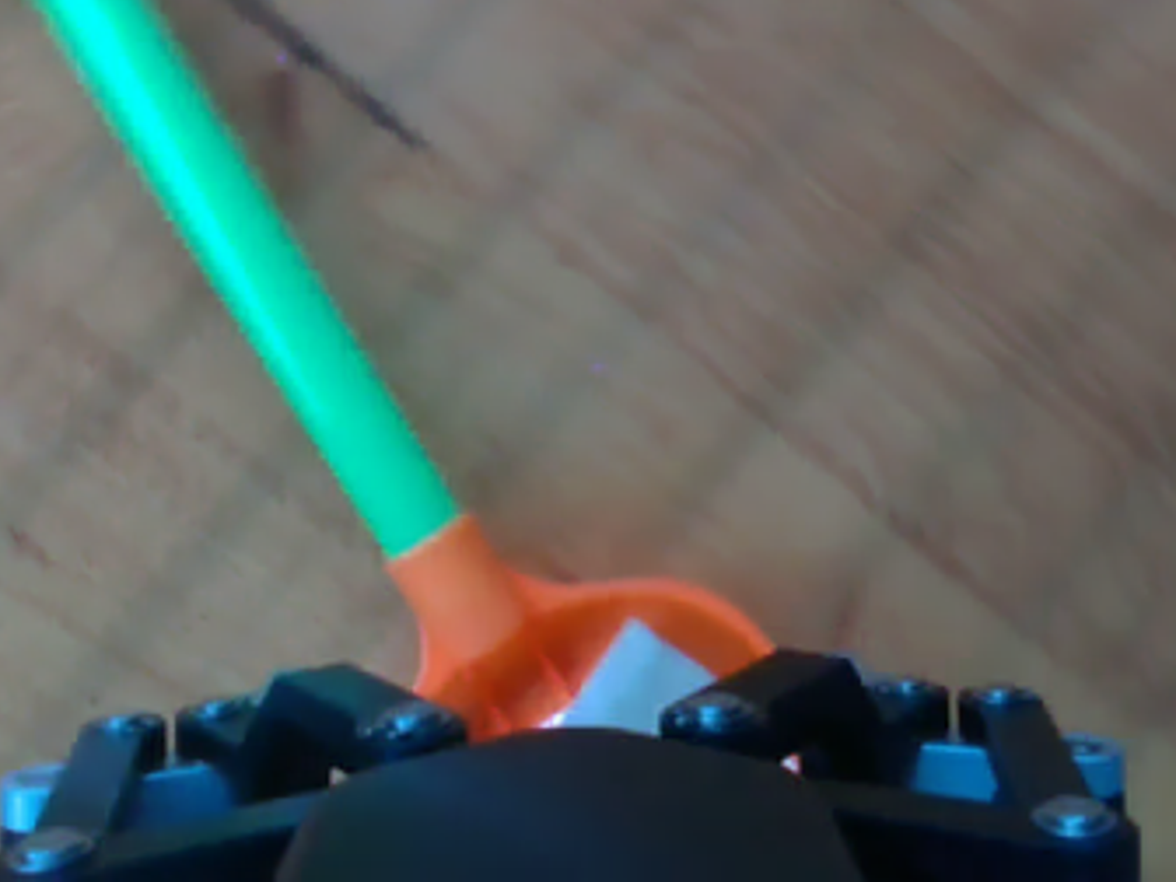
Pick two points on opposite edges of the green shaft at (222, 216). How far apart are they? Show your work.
Actual span ≈ 2.1 cm
Opposite edges: (184, 241), (263, 190)
Span in pixels = √((263 - 184)² + (241 - 190)²) = 94 px
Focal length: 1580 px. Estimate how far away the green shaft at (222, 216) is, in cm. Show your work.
Distance from the camera = focal length × actual span / span in pixels = 1580 × 2.1 / 94 = 35.3 cm
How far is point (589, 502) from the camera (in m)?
0.374
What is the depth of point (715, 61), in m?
0.382
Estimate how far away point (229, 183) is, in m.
0.354
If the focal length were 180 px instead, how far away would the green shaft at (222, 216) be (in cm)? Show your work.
Distance from the camera = focal length × actual span / span in pixels = 180 × 2.1 / 94 = 4.0 cm
